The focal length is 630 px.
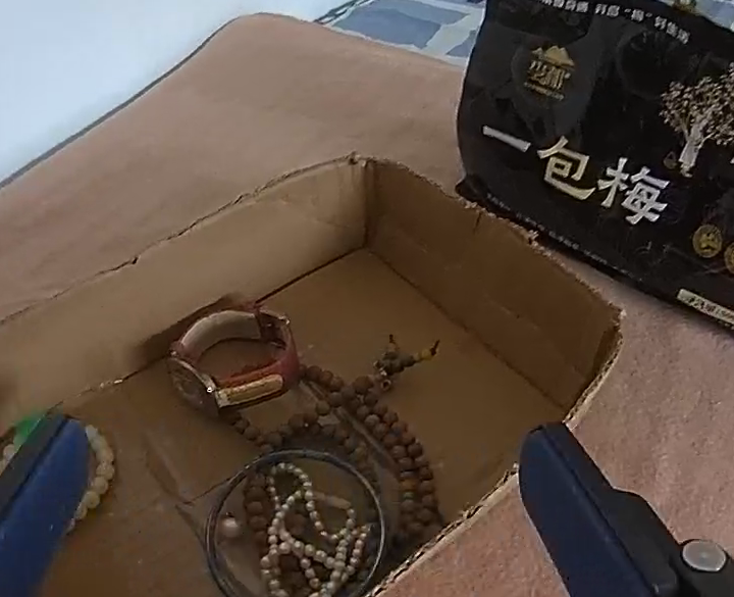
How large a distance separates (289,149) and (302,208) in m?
0.132

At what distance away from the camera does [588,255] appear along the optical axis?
1.120 feet

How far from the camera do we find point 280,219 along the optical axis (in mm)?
307

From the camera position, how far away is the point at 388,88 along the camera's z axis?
48.4 centimetres

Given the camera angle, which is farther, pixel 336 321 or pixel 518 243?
pixel 336 321

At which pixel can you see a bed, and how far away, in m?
(699, 518), 0.236 m

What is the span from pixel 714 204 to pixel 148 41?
1.473 ft

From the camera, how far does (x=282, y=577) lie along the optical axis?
0.712ft

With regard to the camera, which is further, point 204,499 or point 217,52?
point 217,52

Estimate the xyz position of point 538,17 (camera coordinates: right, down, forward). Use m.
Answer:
(0.096, -0.148, 0.306)

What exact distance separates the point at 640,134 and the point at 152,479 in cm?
28.7

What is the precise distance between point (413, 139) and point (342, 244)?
5.32 inches

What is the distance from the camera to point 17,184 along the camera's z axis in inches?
15.79

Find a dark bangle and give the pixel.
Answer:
(300, 518)

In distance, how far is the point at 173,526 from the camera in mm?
234

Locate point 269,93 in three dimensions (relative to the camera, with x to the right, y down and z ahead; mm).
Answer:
(-77, -165, 482)

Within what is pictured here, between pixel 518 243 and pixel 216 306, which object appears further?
pixel 216 306

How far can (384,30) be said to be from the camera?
60.9cm

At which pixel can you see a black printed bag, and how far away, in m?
[669, 172], 0.297 m

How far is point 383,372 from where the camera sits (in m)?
0.278
